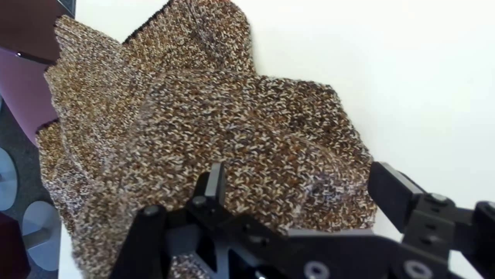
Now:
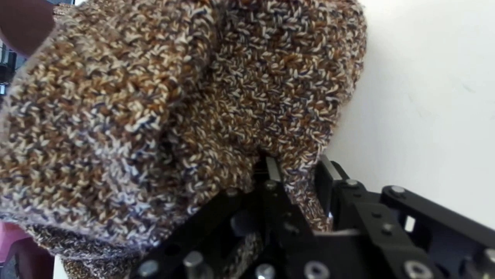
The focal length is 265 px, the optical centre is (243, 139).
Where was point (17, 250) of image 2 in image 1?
out of view
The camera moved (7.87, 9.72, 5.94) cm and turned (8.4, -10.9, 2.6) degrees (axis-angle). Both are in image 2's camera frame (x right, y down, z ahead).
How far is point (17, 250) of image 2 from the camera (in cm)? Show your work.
In image 1: out of view, so can't triangulate
Estimated depth ≈ 140.2 cm
